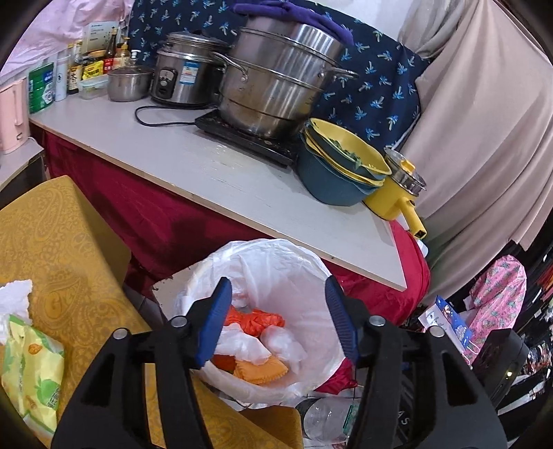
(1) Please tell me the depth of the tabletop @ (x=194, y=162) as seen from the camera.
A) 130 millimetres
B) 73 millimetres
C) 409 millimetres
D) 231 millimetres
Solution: C
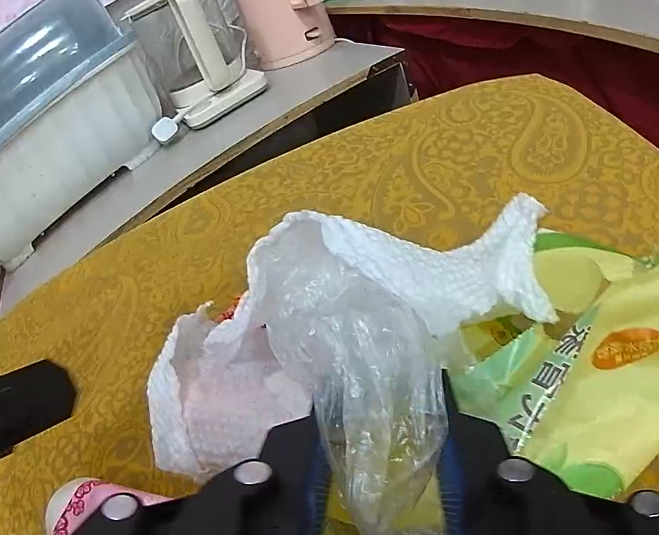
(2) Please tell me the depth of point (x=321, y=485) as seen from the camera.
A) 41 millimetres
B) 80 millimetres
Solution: B
